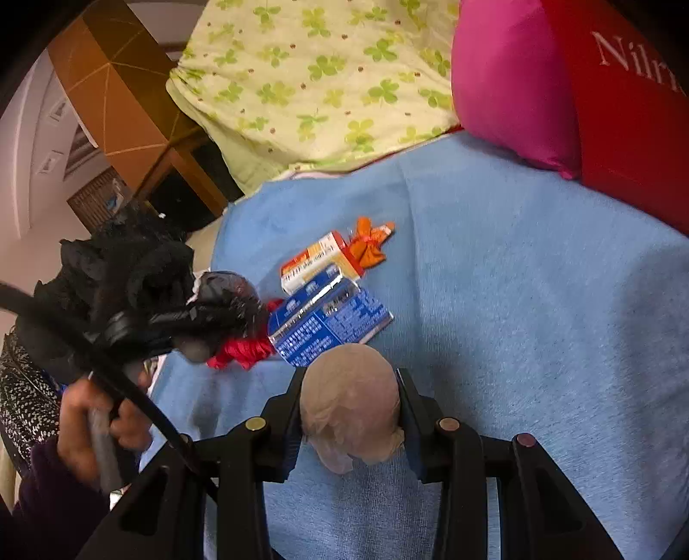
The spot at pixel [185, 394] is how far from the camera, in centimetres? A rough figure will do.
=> 34
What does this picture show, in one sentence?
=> A gripper holds a crumpled pale wad over a blue cloth with a few small packages and wrapped items on it, while a hand holds another device at the left.
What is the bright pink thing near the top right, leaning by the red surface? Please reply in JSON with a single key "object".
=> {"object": "cushion"}
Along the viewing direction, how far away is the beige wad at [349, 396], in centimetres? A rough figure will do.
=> 9
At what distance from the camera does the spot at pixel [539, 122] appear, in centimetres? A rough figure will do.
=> 21
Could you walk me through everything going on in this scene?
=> A black two-jawed gripper holds a crumpled pale wad above a blue cloth, where a blue printed packet, an orange-and-white box and some orange and red crumpled items lie together. On the left, a person's hand grips another device next to dark, bunched-up material. Behind are a yellowish cloth with green clover-like prints, a bright pink cushion, a red surface with white lettering and a brown wooden cabinet.
